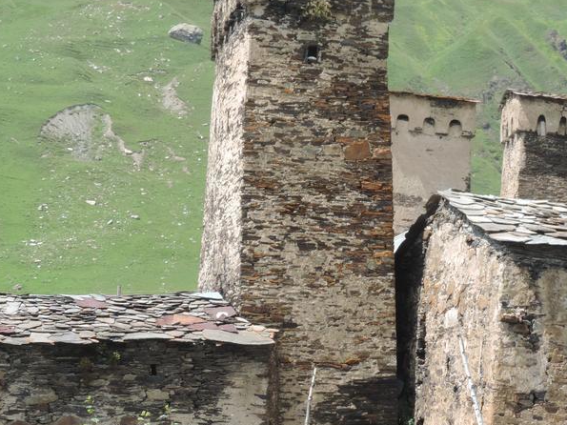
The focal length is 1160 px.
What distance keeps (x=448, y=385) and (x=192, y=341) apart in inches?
131

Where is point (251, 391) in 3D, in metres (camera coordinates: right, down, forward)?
(-0.41, 2.28, 14.97)

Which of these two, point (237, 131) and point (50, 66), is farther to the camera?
point (50, 66)

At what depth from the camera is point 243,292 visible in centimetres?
1614

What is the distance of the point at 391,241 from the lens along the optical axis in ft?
55.6

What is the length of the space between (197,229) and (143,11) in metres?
27.7

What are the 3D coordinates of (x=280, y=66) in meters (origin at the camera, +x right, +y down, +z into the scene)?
(-0.04, -2.12, 16.82)

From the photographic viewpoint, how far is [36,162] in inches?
2256

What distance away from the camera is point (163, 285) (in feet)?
143

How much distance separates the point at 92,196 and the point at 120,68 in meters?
16.4

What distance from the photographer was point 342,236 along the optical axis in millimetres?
16608

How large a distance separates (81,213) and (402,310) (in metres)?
35.9

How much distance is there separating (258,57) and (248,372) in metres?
4.62

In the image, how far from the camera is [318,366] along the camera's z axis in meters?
16.3

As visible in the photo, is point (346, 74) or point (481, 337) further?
point (346, 74)

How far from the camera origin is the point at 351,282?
54.2 feet

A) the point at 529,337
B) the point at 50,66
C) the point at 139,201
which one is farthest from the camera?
the point at 50,66

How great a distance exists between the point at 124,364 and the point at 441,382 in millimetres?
4129

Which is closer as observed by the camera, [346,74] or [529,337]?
[529,337]

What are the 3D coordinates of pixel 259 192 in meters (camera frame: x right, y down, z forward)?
(-0.33, -0.29, 16.42)

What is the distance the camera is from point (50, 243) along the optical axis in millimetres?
48037

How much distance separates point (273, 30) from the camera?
1685cm

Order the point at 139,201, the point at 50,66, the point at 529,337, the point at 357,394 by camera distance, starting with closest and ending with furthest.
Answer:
1. the point at 529,337
2. the point at 357,394
3. the point at 139,201
4. the point at 50,66
